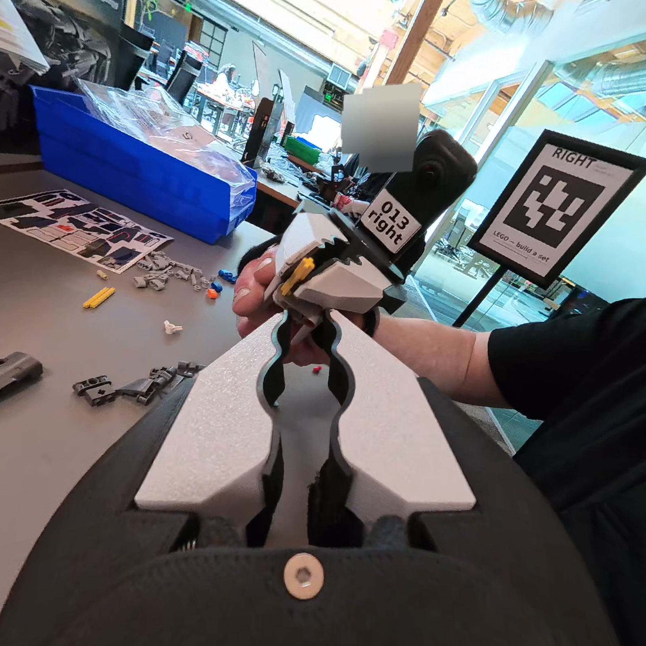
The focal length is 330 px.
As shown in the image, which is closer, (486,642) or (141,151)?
(486,642)

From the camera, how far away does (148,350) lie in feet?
0.949

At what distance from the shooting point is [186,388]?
87mm

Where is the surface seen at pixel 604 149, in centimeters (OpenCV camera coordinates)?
(62.1, -37.6, 80.6)

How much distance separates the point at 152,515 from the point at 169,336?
0.941 ft

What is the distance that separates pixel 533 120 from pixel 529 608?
5.172 meters

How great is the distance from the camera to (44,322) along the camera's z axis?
261 millimetres

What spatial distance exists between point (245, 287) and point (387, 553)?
0.153 metres

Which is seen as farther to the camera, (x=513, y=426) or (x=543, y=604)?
(x=513, y=426)

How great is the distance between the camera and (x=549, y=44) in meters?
3.580

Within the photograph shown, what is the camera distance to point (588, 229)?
83.6 cm

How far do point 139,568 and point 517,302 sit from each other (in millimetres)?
5027

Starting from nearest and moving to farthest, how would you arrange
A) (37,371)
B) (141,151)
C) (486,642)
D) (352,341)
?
(486,642), (352,341), (37,371), (141,151)

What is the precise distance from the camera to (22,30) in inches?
9.45

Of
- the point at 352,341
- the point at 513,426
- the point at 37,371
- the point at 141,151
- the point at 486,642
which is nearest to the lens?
the point at 486,642

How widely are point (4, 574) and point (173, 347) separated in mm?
194

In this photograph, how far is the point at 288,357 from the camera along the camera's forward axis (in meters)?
0.234

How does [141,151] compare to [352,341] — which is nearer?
[352,341]

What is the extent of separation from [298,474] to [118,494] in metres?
0.214

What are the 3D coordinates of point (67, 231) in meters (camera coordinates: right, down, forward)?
(-0.304, -0.105, 0.384)

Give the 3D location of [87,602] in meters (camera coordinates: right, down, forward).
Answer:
(-0.036, 0.042, 0.044)

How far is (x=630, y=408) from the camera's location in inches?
11.51

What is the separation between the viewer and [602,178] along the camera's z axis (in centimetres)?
81.4
